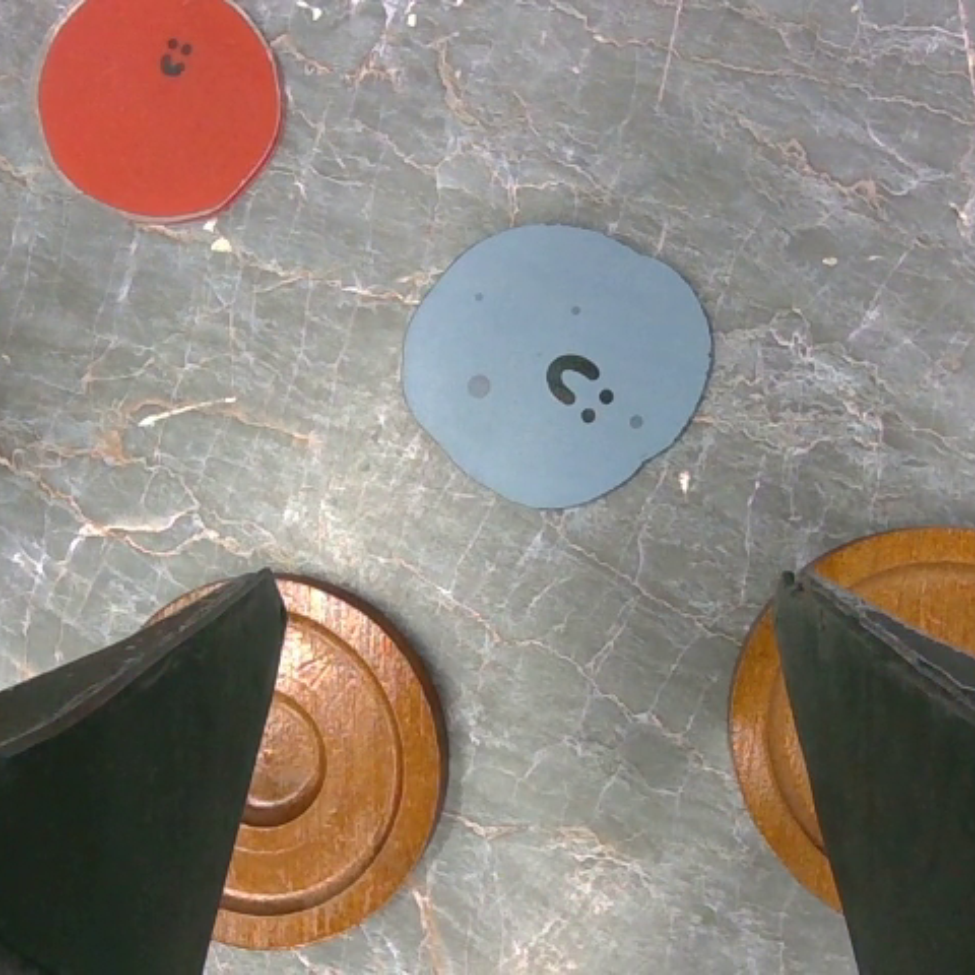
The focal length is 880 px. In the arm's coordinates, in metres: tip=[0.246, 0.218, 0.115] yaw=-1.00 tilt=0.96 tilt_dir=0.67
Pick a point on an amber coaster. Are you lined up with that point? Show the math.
Amber coaster: pixel (344, 803)
Going straight down, the gripper lands at: (581, 570)
Gap right in the picture ~ -0.069 m
Gap up in the picture ~ -0.069 m
Picture right, in the arm's axes = (cos(yaw), sin(yaw)) = (cos(-1.00), sin(-1.00)) = (0.540, -0.841)
Picture up, in the arm's axes = (-sin(yaw), cos(yaw)) = (0.841, 0.540)
Move = gap right * picture right + gap up * picture up = -0.069 * (0.540, -0.841) + (-0.069) * (0.841, 0.540) = (-0.095, 0.021) m
Goal = tip + move = (0.246, 0.218) + (-0.095, 0.021) = (0.151, 0.239) m
Distance to move = sqrt((-0.095)**2 + 0.021**2) = 0.097 m
Lined up (within 0.02 m)? 0.097 >= 0.02, so no
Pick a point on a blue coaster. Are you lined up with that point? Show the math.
Blue coaster: pixel (559, 334)
Going straight down, the gripper lands at: (581, 570)
Gap right in the picture ~ -0.006 m
Gap up in the picture ~ 0.069 m
Picture right, in the arm's axes = (cos(yaw), sin(yaw)) = (cos(-1.00), sin(-1.00)) = (0.540, -0.841)
Picture up, in the arm's axes = (-sin(yaw), cos(yaw)) = (0.841, 0.540)
Move = gap right * picture right + gap up * picture up = -0.006 * (0.540, -0.841) + 0.069 * (0.841, 0.540) = (0.055, 0.042) m
Goal = tip + move = (0.246, 0.218) + (0.055, 0.042) = (0.301, 0.260) m
Distance to move = sqrt(0.055**2 + 0.042**2) = 0.069 m
Lined up (within 0.02 m)? 0.069 >= 0.02, so no
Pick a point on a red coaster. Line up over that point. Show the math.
Red coaster: pixel (159, 90)
Going straight down, the gripper lands at: (581, 570)
Gap right in the picture ~ -0.136 m
Gap up in the picture ~ 0.153 m
Picture right, in the arm's axes = (cos(yaw), sin(yaw)) = (cos(-1.00), sin(-1.00)) = (0.540, -0.841)
Picture up, in the arm's axes = (-sin(yaw), cos(yaw)) = (0.841, 0.540)
Move = gap right * picture right + gap up * picture up = -0.136 * (0.540, -0.841) + 0.153 * (0.841, 0.540) = (0.055, 0.197) m
Goal = tip + move = (0.246, 0.218) + (0.055, 0.197) = (0.301, 0.415) m
Distance to move = sqrt(0.055**2 + 0.197**2) = 0.205 m
Lined up before moving (within 0.02 m)? 0.205 >= 0.02, so no
